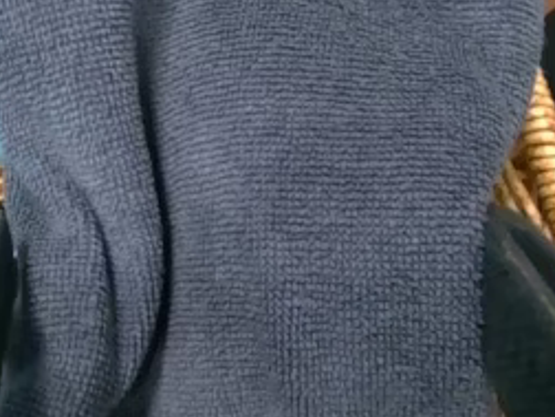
Depth estimate for the grey cloth at (241, 234), please. (Unit: inches) No need to be exact. Spell it out.
five inches
What distance is there between the grey cloth at (241, 234) and the spot at (93, 230) in inches? No need to be exact. Spell it out.
one inch
How far does the spot at (93, 230) lie from the point of view of this shot in inches? No need to be exact. Spell it out.
four inches
